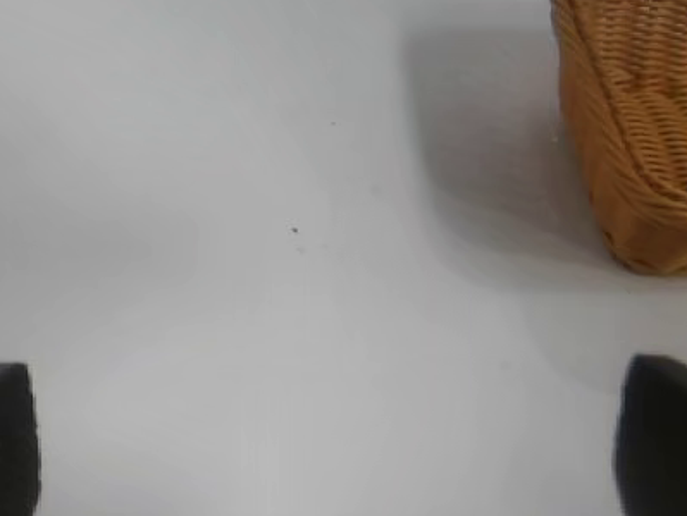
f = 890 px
From where the picture was taken, the spot at pixel (190, 0) is about 561 mm away.
From where the picture was taken, the spot at pixel (336, 386) is about 406 mm away.
Between the spot at pixel (393, 448) and the spot at pixel (587, 301), the one that comes first in depth is the spot at pixel (393, 448).
The Euclidean distance from the spot at pixel (393, 448) to the spot at pixel (336, 386) measures 38 mm.
A straight line from the spot at pixel (295, 351) to the spot at pixel (124, 150) would be 153 mm long.
